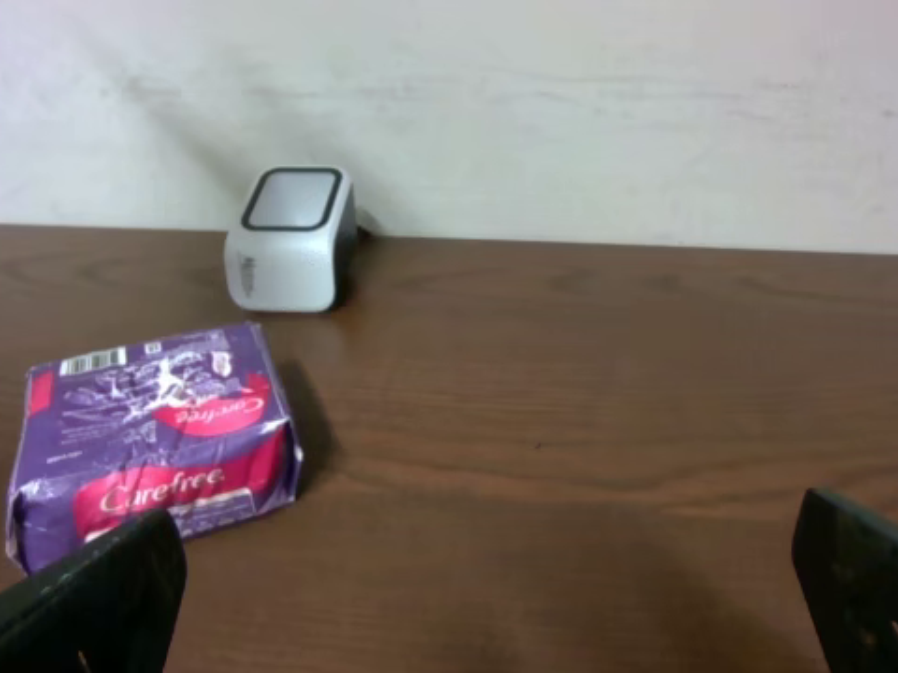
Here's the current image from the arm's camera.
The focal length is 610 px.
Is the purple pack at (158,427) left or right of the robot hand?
Left.

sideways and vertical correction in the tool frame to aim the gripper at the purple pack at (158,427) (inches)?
Left: 5.9 in, then down: 3.4 in.

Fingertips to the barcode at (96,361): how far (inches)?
Around 12.4 in.

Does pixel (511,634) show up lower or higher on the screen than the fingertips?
Lower.

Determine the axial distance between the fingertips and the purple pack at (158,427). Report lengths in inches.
Around 6.5 in.

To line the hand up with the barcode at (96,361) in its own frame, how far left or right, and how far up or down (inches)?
Left: 8.2 in, then down: 3.1 in.

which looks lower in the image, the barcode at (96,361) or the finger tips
The finger tips.

